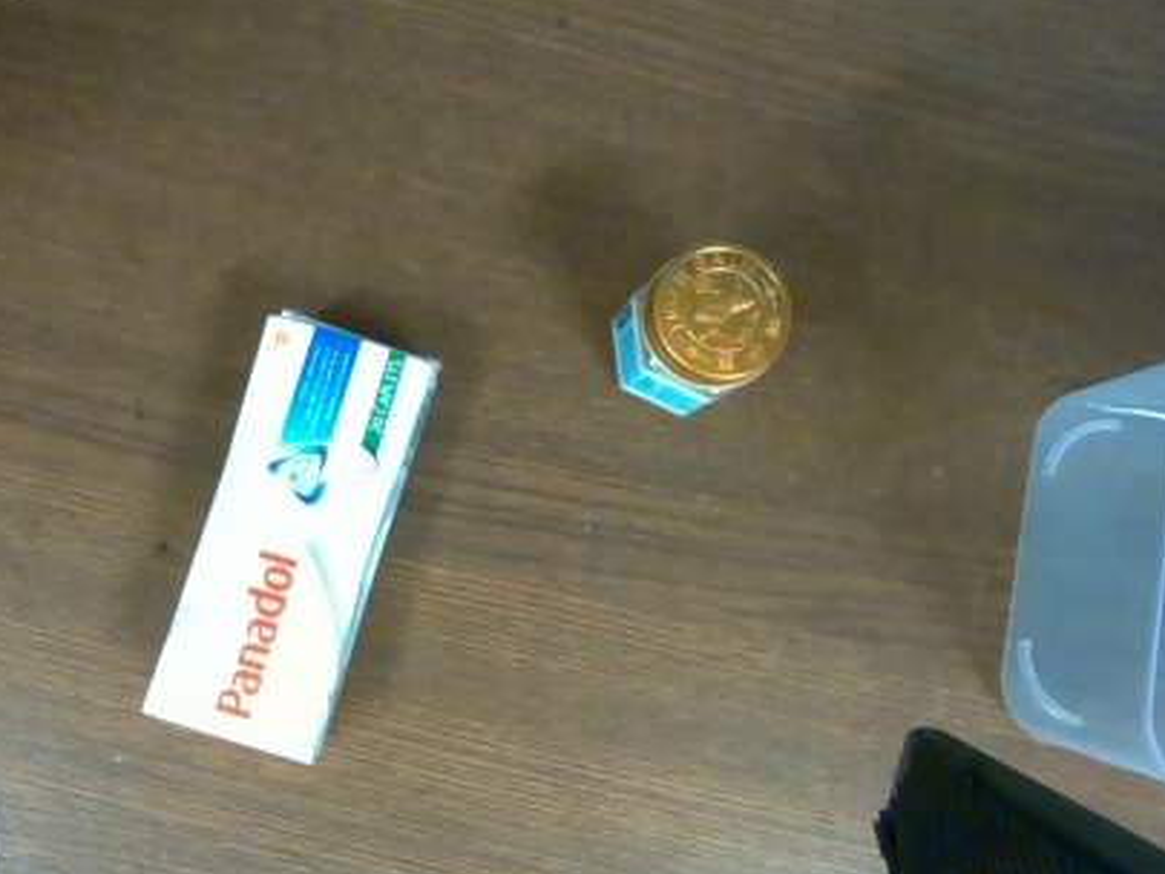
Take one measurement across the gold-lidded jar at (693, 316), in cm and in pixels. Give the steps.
True size ≈ 3.9 cm
Opposite edges: (667, 263), (730, 389)
Size in the image = √((730 - 667)² + (389 - 263)²) = 141 px
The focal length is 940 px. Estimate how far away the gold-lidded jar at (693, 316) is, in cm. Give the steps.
Distance from the camera = focal length × true size / size in the image = 940 × 3.9 / 141 = 26.0 cm
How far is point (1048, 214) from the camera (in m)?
0.318
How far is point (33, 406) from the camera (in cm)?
29.6
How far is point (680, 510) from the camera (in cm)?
30.1
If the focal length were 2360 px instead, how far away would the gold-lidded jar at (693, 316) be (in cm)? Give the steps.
Distance from the camera = focal length × true size / size in the image = 2360 × 3.9 / 141 = 65.3 cm
